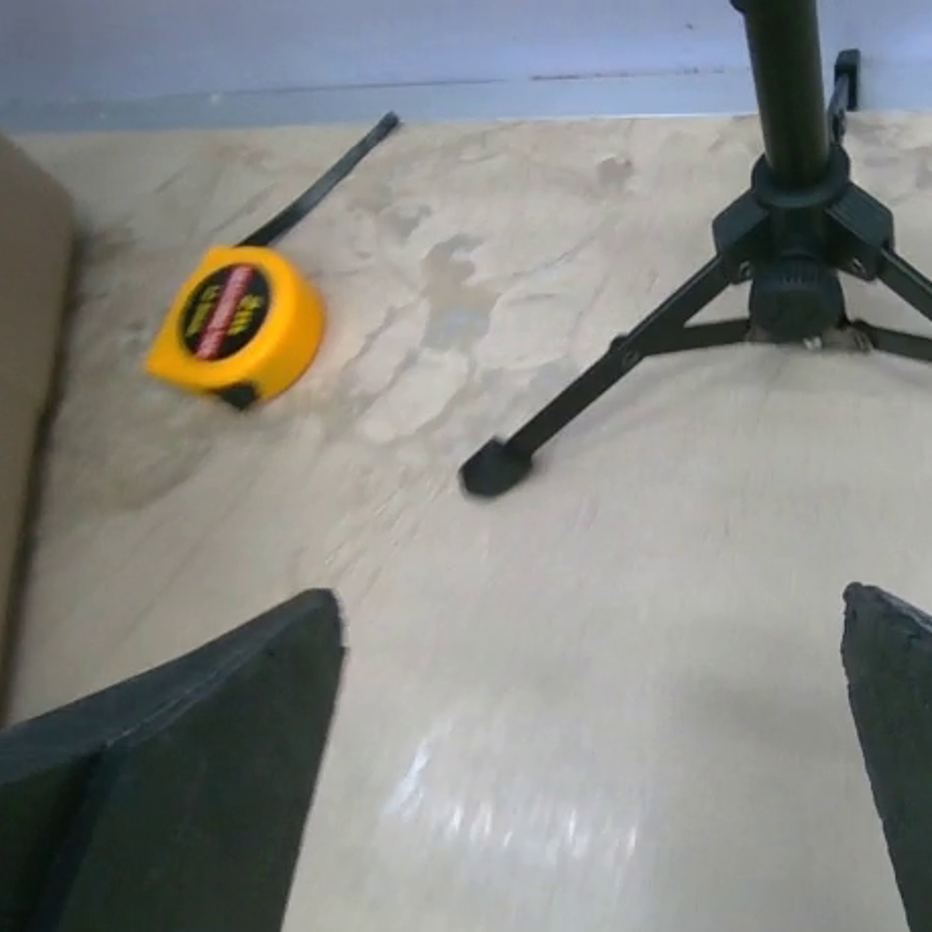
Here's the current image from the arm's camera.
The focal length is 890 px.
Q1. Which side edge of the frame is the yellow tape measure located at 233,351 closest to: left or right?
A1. left

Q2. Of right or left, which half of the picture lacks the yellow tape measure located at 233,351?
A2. right

